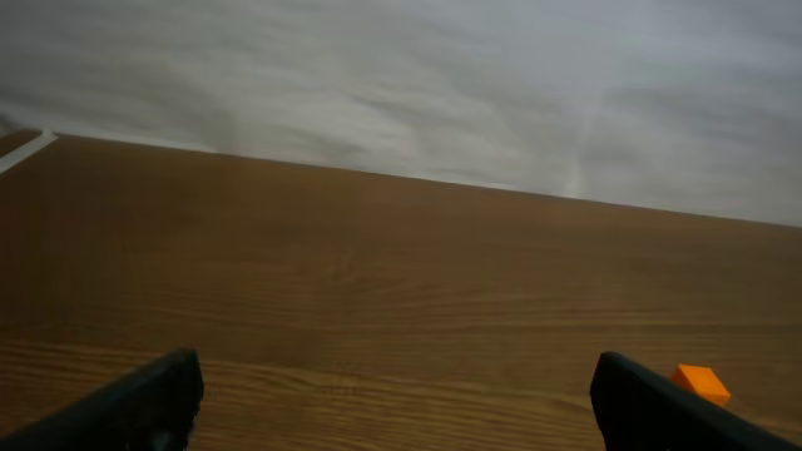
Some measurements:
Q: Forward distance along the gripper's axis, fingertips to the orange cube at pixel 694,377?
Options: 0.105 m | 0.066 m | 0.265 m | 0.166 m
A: 0.166 m
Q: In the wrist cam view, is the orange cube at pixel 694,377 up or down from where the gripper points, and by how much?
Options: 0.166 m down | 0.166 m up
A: 0.166 m down
